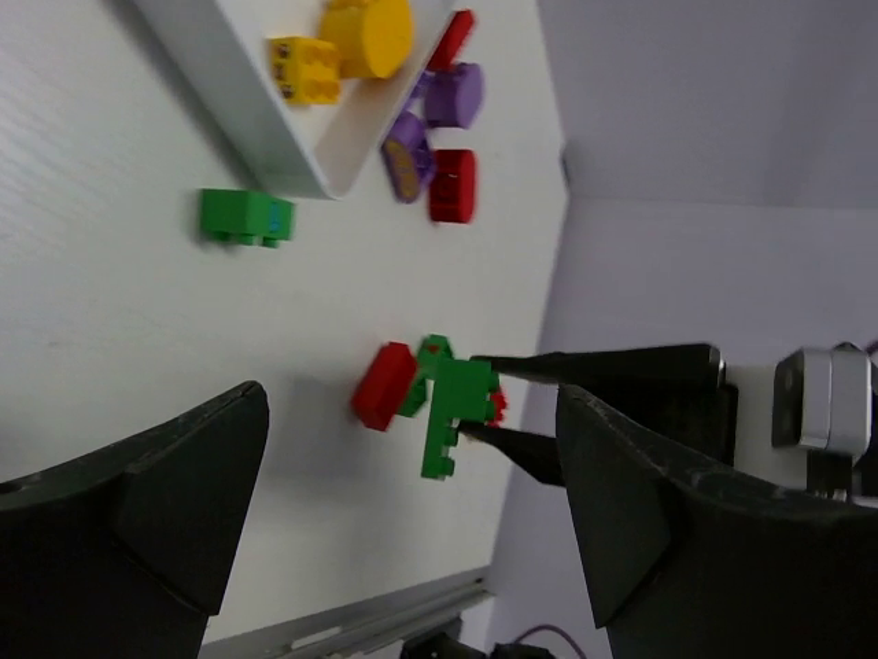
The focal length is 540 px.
Taking the top-left corner as the origin, which would have the maximum y pixel coordinate, the yellow square brick near x=306, y=65 or the green lego near x=236, y=216? Answer: the green lego
Going from the top of the image toward the bottom, which do you get to later: the green lego near x=236, y=216 or the yellow square brick near x=306, y=65? Answer: the green lego
